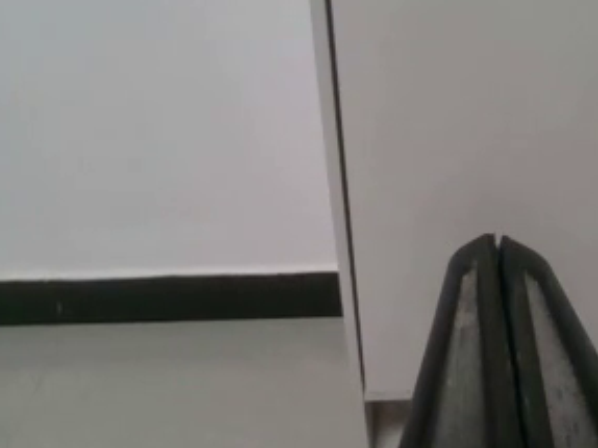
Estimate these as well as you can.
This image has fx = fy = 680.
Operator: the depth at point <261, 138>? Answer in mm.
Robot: I'd estimate 744 mm.
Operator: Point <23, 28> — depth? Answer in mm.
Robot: Maybe 713 mm.
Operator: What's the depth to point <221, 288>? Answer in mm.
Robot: Around 849 mm.
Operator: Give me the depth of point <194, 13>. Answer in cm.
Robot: About 68.1 cm.
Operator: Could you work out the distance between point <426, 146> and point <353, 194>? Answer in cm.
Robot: The distance is about 5.8 cm.
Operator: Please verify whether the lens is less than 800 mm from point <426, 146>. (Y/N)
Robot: Y
